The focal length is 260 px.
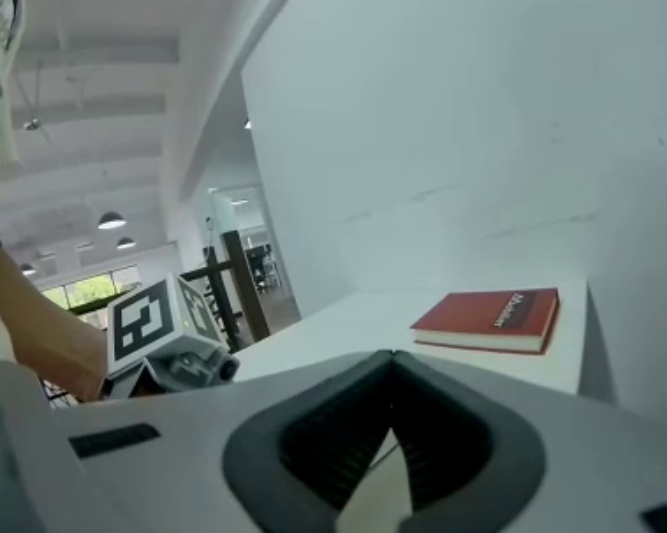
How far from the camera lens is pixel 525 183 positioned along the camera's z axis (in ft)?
1.48

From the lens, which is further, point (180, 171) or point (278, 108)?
point (180, 171)

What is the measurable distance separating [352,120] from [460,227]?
0.49 m

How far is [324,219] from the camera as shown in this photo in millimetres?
1052

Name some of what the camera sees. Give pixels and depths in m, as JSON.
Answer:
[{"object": "red book", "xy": [490, 315], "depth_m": 0.414}]

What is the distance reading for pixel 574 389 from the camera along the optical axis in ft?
0.73

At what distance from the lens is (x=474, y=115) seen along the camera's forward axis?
484mm

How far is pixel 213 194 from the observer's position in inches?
169.75

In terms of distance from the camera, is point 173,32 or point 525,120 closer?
point 525,120

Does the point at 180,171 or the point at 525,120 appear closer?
the point at 525,120

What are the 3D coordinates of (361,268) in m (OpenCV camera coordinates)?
(0.100, 0.007, 0.964)

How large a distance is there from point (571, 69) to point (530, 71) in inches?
3.30

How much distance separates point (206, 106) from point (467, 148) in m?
1.98

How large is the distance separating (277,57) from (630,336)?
1.57 meters

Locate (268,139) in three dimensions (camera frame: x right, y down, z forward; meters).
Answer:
(-0.340, -0.611, 1.238)

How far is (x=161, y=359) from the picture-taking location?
17.4 centimetres

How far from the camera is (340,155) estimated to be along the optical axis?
0.87 metres

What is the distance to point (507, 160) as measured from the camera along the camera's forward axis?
1.519 ft
